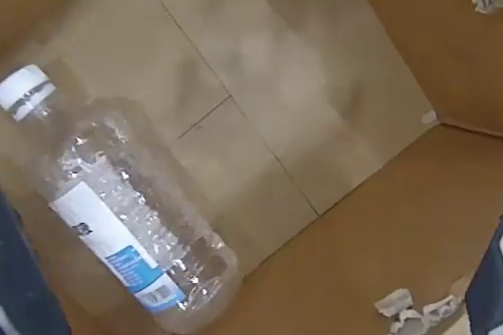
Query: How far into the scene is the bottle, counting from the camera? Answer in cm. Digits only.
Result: 28.4
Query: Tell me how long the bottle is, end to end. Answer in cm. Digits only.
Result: 18.8
